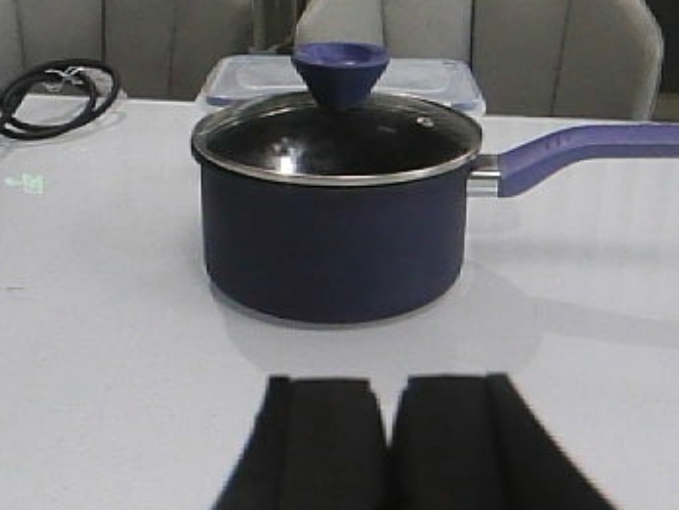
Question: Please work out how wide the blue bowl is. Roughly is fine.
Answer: 0.05 metres

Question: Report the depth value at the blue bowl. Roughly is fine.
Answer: 0.55 metres

